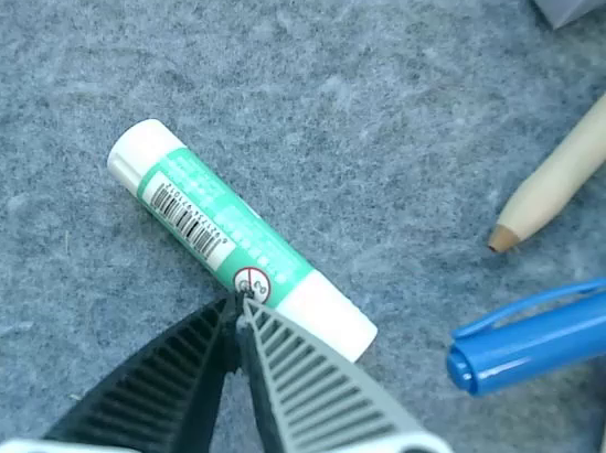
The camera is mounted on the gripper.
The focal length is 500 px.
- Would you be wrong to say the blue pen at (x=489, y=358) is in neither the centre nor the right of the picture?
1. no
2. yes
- 2
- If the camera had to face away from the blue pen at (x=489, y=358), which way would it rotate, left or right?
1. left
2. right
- 1
